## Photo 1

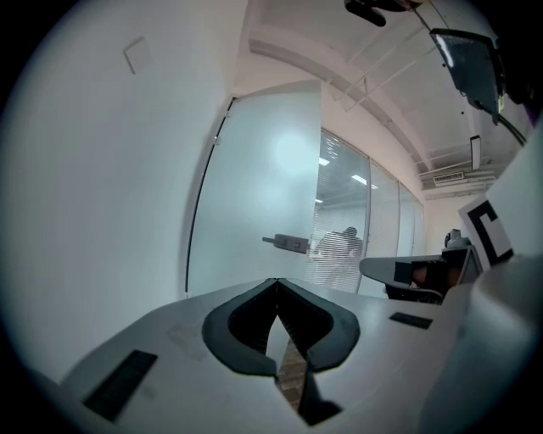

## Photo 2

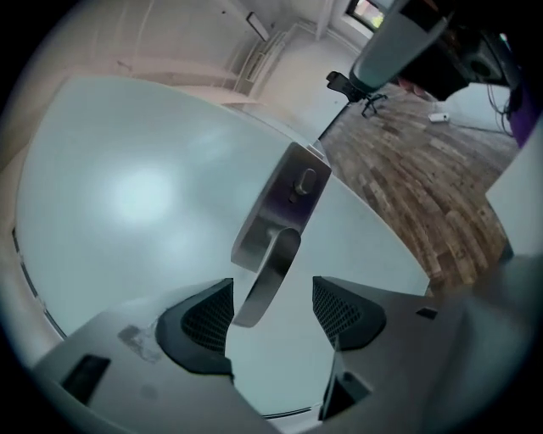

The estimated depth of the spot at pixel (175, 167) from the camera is 5.3 inches.
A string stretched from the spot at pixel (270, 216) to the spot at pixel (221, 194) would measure 2.6 inches.
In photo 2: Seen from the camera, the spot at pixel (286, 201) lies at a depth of 6.5 inches.
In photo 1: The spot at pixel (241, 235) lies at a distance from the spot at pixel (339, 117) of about 82.2 inches.
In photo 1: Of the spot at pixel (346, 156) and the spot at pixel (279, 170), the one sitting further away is the spot at pixel (346, 156).
